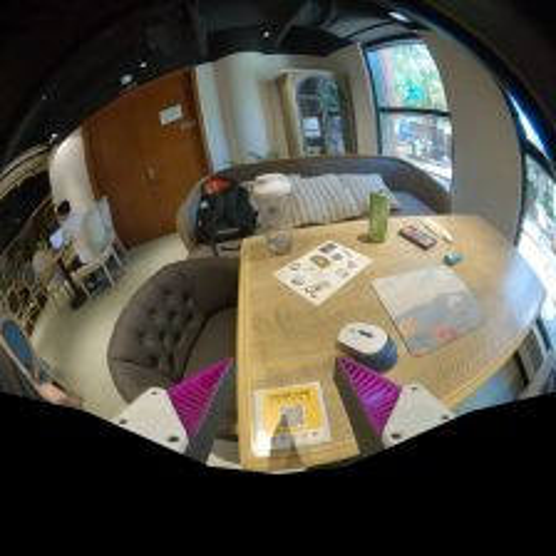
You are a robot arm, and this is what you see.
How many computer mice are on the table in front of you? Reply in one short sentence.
There is one computer mouse on the table.
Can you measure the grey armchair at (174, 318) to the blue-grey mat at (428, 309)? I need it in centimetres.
Approximately 75.7 cm.
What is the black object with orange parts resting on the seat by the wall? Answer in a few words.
A backpack
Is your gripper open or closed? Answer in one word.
Open
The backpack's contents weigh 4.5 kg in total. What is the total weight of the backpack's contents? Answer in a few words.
4.5 kg
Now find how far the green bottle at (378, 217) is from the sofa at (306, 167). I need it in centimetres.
Approximately 118.8 cm.
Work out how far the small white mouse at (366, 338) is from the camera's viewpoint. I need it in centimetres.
Approximately 31.5 cm.
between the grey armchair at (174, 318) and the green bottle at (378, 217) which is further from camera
The grey armchair.
